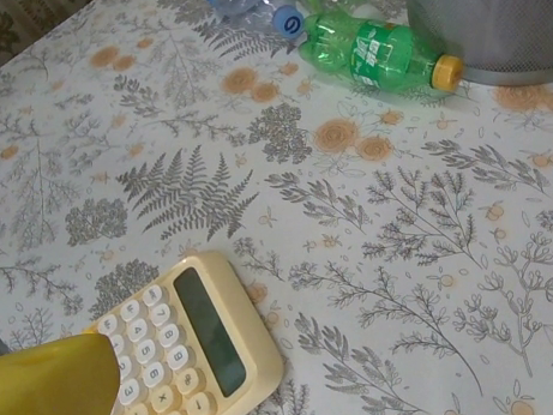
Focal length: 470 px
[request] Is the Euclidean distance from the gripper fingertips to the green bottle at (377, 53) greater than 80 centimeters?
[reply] nope
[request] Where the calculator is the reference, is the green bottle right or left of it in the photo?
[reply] right
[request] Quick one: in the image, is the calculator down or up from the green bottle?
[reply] down
